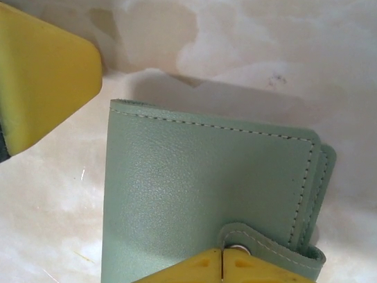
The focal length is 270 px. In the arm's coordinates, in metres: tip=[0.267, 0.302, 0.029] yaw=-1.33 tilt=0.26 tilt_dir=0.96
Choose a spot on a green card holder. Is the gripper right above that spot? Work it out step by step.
Green card holder: at (201, 177)
Going straight down, the gripper lands at: (231, 232)
Offset right in the image ≈ -0.008 m
Offset up in the image ≈ 0.030 m
Image right, in the arm's axes = (cos(yaw), sin(yaw)) = (cos(-1.33), sin(-1.33)) = (0.238, -0.971)
Image up, in the arm's axes = (-sin(yaw), cos(yaw)) = (0.971, 0.238)
Move = offset right × image right + offset up × image up = -0.008 × (0.238, -0.971) + 0.030 × (0.971, 0.238) = (0.027, 0.015) m
New position = tip + move = (0.267, 0.302) + (0.027, 0.015) = (0.294, 0.317) m
Length of the move = √(0.027² + 0.015²) = 0.031 m
Lined up (within 0.02 m)? 0.031 ≥ 0.02, so no
